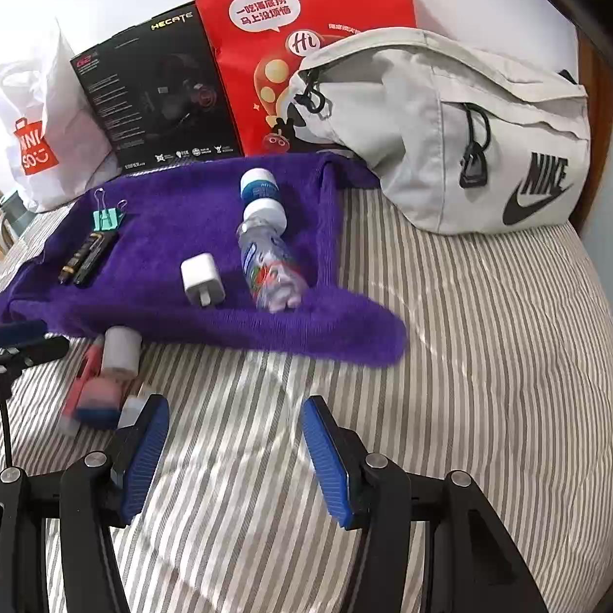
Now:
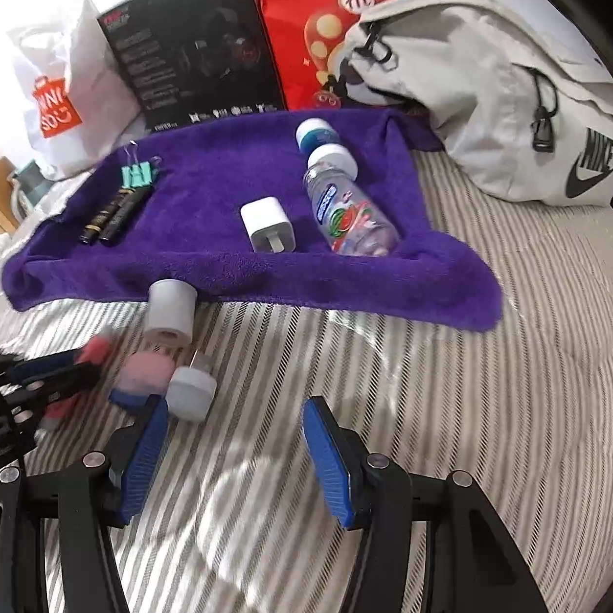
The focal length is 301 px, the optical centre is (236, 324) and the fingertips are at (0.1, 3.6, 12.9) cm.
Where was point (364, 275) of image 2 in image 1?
[268, 326]
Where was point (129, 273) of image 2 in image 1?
[94, 317]
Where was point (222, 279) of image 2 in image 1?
[162, 327]
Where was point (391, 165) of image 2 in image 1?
[320, 214]
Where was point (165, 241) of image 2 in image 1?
[124, 288]
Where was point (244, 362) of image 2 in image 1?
[179, 393]
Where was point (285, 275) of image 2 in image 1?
[210, 325]
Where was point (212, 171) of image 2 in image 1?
[169, 217]
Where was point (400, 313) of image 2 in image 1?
[303, 354]
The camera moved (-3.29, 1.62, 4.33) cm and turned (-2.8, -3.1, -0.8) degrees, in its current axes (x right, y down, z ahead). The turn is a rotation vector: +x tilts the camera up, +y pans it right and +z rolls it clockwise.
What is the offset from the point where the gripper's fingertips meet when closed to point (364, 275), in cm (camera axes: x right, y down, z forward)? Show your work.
In image 1: (268, 326)
Lens distortion: too large to triangulate
Estimated depth ~ 12.8 cm
Right of the camera ~ 5.9 cm
Down from the camera ~ -2.2 cm
From the fingertips = (right, down, depth) - fingertips = (5.9, -2.2, 12.8) - (0.1, 3.6, 12.9) = (5.8, -5.8, -0.1) cm
Between the fingers? no
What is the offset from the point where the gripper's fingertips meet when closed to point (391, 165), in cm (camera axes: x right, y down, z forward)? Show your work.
In image 1: (320, 214)
Lens distortion: too large to triangulate
Estimated depth ~ 18.2 cm
Right of the camera ~ 11.7 cm
Down from the camera ~ -11.9 cm
From the fingertips = (right, down, depth) - fingertips = (11.7, -11.9, 18.2) - (0.1, 3.6, 12.9) = (11.6, -15.5, 5.3) cm
Between the fingers? no
